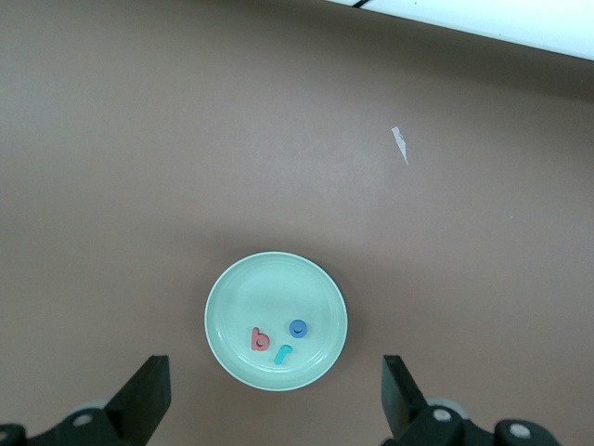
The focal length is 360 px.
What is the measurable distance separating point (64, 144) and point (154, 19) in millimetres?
222

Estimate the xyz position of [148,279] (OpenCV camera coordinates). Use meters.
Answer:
(-0.224, 0.078, 0.533)

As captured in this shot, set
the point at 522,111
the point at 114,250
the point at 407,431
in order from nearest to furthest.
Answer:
the point at 407,431, the point at 522,111, the point at 114,250

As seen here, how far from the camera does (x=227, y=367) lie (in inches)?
20.13

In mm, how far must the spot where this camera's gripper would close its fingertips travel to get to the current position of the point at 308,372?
378

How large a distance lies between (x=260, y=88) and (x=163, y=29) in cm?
16.0

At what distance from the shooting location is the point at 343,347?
52.6 centimetres

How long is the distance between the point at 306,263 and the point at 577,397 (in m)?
0.435

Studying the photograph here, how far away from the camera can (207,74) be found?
50.3 centimetres

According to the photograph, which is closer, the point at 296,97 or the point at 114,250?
the point at 296,97

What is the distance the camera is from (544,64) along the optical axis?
478 millimetres

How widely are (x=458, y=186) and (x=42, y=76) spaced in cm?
61.4

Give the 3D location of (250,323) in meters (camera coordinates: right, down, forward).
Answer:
(-0.072, 0.141, 0.524)

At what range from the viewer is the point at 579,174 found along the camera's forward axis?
0.488 m

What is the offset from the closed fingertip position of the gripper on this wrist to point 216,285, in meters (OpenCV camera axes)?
(-0.106, 0.020, 0.337)

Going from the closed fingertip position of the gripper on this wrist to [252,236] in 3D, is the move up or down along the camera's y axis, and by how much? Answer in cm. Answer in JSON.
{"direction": "up", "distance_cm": 4.9}

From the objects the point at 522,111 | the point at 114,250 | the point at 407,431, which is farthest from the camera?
the point at 114,250

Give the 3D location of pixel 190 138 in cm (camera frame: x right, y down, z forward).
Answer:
(-15.6, -12.5, 51.2)

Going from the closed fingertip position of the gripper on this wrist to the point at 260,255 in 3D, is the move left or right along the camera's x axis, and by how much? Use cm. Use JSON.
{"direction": "left", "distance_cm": 4.4}

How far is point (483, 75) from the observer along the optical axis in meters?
0.484

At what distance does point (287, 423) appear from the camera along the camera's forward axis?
1.770 feet

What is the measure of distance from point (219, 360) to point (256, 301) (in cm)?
9.7

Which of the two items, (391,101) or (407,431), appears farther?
(391,101)

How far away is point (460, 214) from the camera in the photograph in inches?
19.73

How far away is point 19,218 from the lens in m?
0.535

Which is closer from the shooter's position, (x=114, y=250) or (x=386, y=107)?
(x=386, y=107)

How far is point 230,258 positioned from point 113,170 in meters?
0.214
